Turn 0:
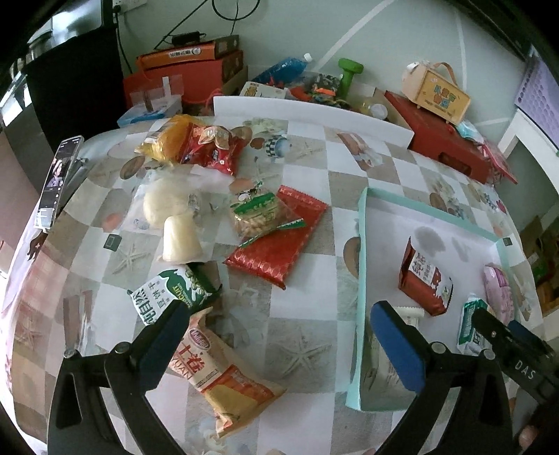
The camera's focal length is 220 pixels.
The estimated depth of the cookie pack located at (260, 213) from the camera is 195 mm.
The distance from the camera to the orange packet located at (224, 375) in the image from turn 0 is 118 mm.
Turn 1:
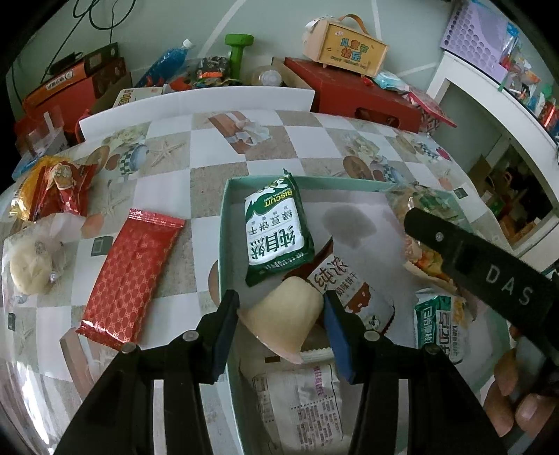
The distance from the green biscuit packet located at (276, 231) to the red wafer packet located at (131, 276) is 113 mm.
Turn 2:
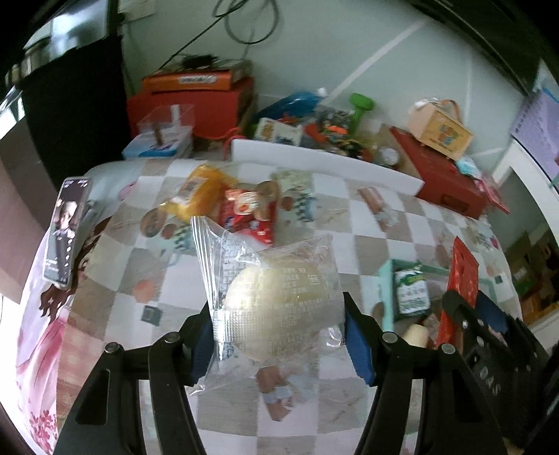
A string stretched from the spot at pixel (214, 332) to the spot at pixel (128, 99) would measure 603 mm.
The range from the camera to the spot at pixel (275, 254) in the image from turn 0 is 196 mm.
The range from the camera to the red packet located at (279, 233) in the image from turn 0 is 210 mm.
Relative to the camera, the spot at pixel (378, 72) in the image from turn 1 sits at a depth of 433 mm.
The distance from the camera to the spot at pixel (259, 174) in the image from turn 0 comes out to 266 mm.
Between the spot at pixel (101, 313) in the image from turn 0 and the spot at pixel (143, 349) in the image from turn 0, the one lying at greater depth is the spot at pixel (101, 313) in the image from turn 0.
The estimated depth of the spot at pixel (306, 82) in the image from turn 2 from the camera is 495 mm.
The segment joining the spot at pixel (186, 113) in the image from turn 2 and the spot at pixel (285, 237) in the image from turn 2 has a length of 375 mm.
